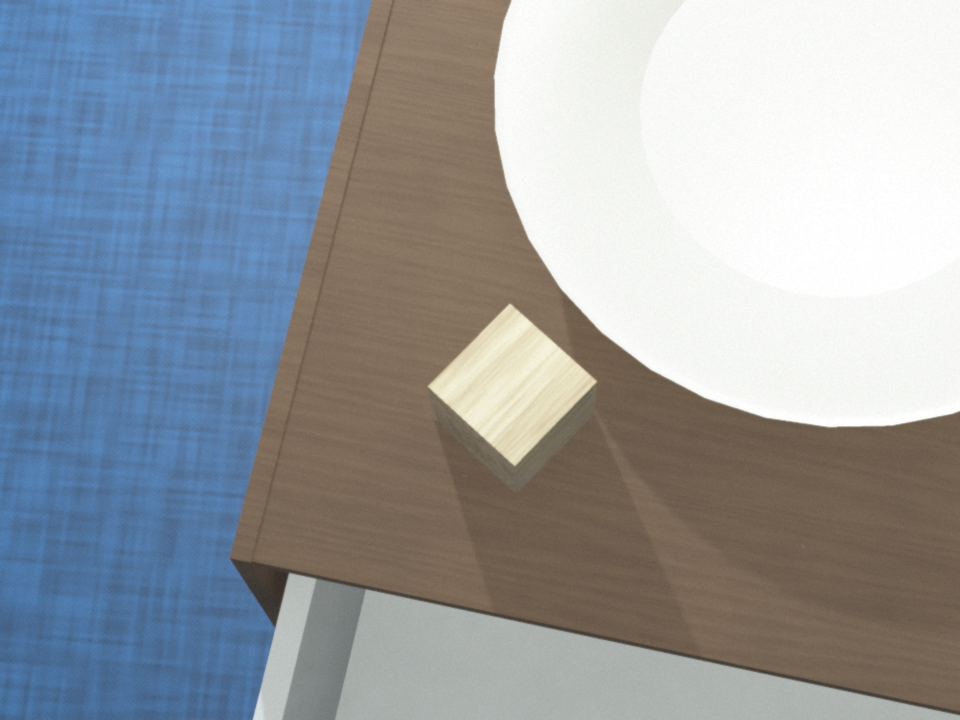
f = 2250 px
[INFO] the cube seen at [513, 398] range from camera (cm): 58.6
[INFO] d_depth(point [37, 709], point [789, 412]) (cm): 33.2
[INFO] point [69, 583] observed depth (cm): 94.3
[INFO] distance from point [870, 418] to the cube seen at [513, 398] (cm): 9.5
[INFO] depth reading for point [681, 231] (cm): 62.6
